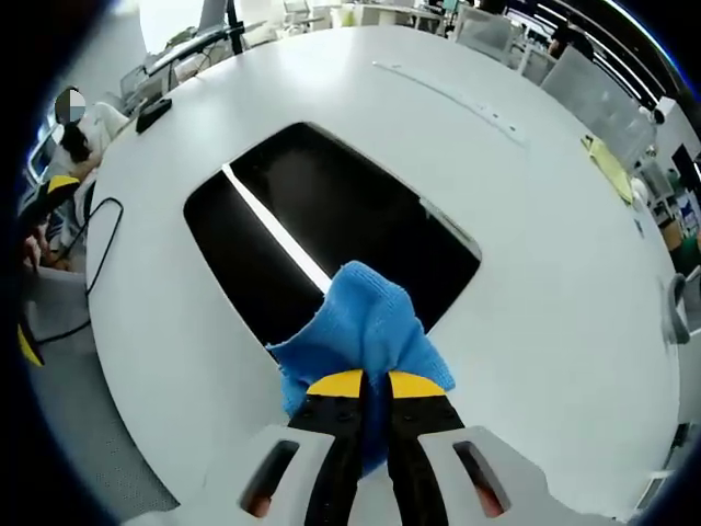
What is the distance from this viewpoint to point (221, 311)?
5.42 inches

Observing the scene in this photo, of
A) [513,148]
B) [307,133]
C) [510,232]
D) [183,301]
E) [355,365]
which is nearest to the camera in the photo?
[355,365]

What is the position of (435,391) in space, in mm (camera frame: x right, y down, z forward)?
(30, 53, 84)

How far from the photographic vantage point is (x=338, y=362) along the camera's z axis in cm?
10.9

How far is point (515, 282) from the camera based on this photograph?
15.9 centimetres

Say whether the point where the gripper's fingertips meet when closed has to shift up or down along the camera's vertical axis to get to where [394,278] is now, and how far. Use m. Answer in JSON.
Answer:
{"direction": "up", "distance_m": 0.048}

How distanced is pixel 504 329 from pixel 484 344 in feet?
0.071

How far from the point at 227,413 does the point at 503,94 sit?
630 mm

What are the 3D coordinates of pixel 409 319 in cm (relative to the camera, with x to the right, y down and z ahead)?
(2.4, 2.7, 11.8)

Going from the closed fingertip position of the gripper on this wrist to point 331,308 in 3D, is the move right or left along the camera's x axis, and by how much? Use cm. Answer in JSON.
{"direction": "left", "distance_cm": 2.8}

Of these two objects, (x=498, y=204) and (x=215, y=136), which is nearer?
(x=498, y=204)

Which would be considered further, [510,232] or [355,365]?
[510,232]

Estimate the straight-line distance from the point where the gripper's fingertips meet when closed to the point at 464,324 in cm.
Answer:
6.2

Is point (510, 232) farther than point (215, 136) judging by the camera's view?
No

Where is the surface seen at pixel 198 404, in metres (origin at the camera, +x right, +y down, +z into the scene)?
(-0.118, 0.098, 0.111)

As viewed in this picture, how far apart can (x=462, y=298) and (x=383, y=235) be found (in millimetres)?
71

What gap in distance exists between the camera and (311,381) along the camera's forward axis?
0.109 meters

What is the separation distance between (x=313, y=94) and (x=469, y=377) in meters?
0.354

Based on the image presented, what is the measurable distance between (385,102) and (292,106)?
0.117 meters

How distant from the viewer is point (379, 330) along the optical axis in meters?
0.112

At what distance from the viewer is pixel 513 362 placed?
135mm

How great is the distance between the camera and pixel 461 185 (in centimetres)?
19.1

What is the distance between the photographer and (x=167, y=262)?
5.79 inches

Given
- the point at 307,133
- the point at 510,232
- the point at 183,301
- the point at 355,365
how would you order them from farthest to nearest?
the point at 307,133 > the point at 510,232 > the point at 183,301 > the point at 355,365

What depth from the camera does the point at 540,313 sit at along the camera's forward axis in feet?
0.492

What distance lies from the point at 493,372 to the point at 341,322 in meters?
0.114

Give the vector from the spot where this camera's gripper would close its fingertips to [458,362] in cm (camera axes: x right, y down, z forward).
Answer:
(5.1, 0.7, 0.8)
